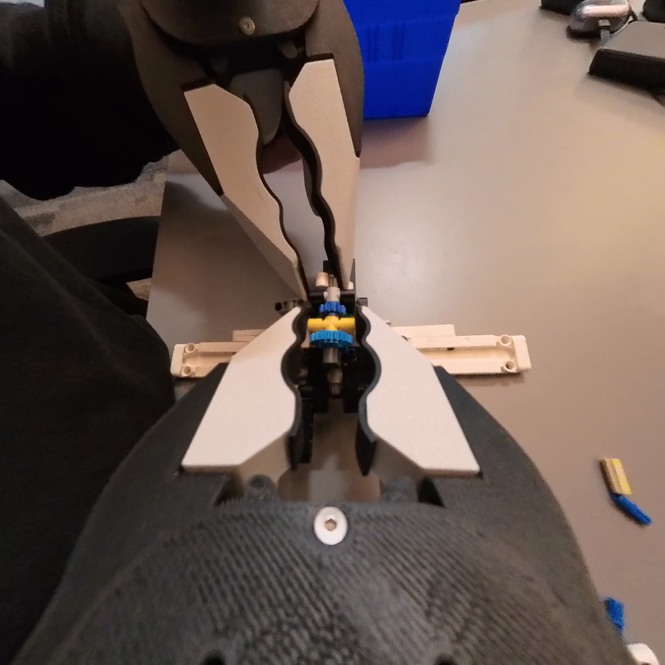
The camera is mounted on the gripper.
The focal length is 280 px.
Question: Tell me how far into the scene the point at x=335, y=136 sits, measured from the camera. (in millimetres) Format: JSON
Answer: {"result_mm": 131}

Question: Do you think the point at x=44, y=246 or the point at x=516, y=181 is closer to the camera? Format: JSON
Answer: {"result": "point at x=44, y=246"}

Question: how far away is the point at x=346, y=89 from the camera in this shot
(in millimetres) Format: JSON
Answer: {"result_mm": 128}

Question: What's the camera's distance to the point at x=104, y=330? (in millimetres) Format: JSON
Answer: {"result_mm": 160}

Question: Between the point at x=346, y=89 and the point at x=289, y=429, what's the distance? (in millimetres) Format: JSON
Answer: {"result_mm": 148}

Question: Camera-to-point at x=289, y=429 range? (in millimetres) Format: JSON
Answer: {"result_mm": 71}

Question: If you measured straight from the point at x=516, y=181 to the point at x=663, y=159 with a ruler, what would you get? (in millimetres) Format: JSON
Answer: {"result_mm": 126}

